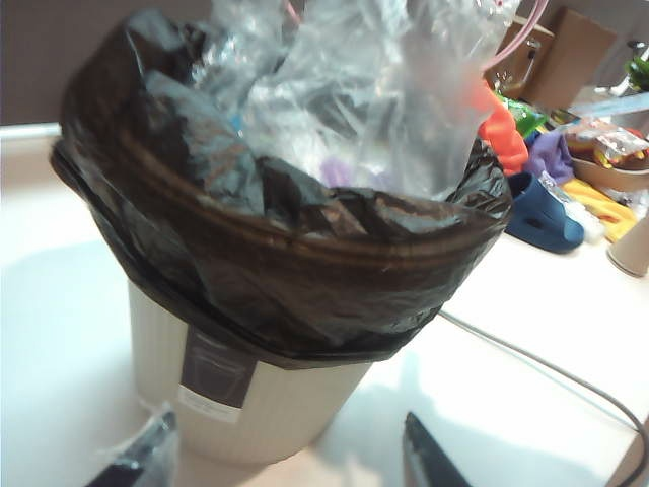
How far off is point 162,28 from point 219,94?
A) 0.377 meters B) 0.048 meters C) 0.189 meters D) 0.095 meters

B) 0.048 meters

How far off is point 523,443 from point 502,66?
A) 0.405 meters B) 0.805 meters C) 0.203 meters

B) 0.805 meters

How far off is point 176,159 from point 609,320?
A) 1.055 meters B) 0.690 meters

B) 0.690 meters

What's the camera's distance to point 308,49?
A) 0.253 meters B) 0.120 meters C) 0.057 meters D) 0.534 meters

A) 0.253 meters

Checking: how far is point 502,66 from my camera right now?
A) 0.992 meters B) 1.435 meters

A) 0.992 meters

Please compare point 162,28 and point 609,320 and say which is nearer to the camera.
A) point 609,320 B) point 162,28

B) point 162,28

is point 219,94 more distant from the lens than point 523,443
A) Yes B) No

B) No

